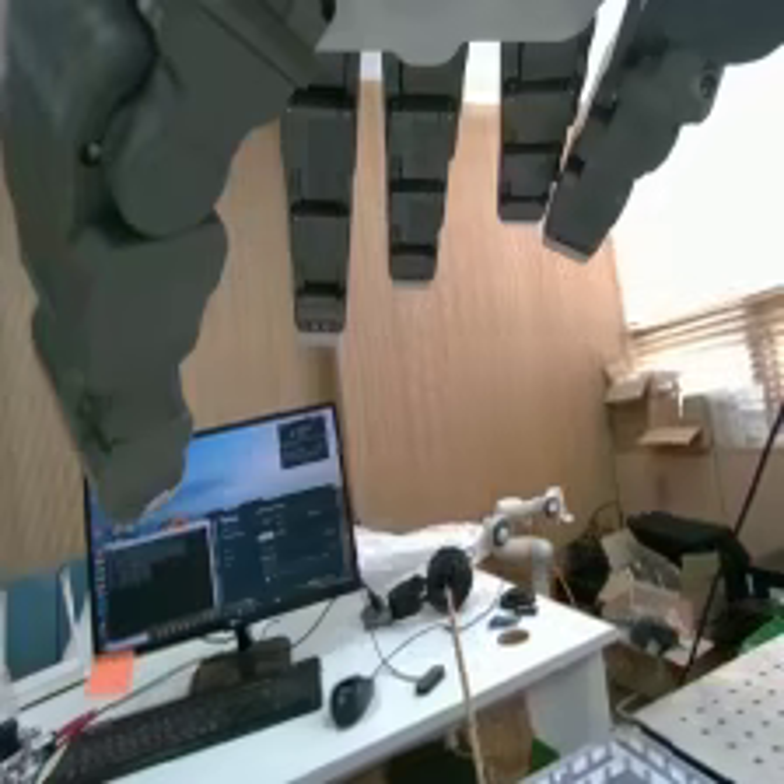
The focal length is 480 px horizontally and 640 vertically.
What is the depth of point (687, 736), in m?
0.486
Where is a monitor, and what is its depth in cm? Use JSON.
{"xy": [229, 526], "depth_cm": 103.8}
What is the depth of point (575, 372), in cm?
340.4
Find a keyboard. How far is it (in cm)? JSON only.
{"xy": [194, 719], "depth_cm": 83.7}
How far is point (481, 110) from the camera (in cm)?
338.8
